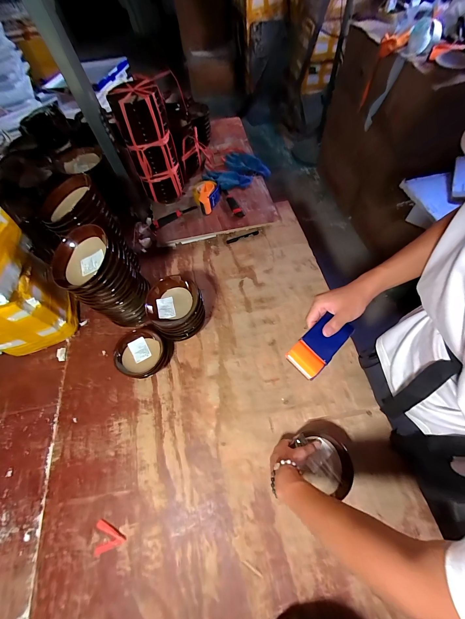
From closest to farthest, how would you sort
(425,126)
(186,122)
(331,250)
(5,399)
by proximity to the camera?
1. (5,399)
2. (186,122)
3. (425,126)
4. (331,250)

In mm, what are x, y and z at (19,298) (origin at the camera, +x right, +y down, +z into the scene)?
(-553, -28, 655)

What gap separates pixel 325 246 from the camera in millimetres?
2079

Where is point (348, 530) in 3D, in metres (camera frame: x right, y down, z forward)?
(0.150, 0.285, 0.325)

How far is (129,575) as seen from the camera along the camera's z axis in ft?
1.825

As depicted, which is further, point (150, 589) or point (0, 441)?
point (0, 441)

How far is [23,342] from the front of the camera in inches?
30.36

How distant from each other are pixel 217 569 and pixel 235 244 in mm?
952

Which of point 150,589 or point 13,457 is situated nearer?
point 150,589

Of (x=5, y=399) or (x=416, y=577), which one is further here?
(x=5, y=399)

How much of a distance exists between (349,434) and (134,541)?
58.3cm

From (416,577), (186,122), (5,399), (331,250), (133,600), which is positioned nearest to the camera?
(416,577)

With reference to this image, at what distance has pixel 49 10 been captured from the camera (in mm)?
581

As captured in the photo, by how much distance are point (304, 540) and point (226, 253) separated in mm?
890

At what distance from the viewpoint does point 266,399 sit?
725 mm

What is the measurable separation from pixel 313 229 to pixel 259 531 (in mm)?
2001

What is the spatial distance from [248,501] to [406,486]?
0.393 meters

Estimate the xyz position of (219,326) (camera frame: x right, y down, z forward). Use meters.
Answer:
(-0.043, 0.056, 0.839)

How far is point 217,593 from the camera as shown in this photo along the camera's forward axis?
1.759ft

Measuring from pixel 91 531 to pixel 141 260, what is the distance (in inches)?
32.39

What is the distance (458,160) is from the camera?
1.426 m

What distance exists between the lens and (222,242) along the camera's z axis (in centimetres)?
102.6

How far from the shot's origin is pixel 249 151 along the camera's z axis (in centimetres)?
127.6
